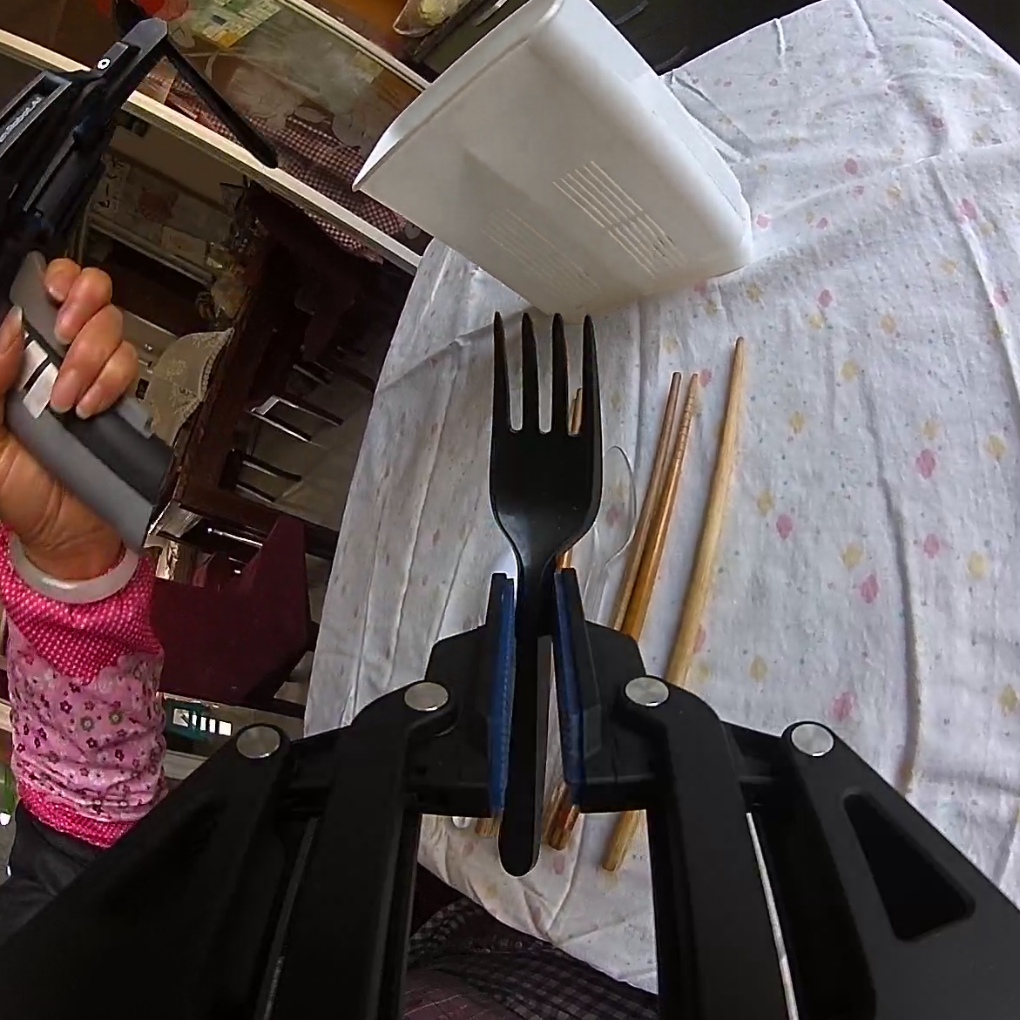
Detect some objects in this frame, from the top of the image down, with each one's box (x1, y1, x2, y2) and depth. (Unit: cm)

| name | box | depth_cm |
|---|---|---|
| dark wooden chair | [172, 188, 409, 558] | 256.1 |
| wooden chopstick | [602, 337, 746, 871] | 19.5 |
| wooden chopstick | [544, 373, 699, 850] | 22.8 |
| clear plastic spoon | [582, 446, 637, 622] | 24.7 |

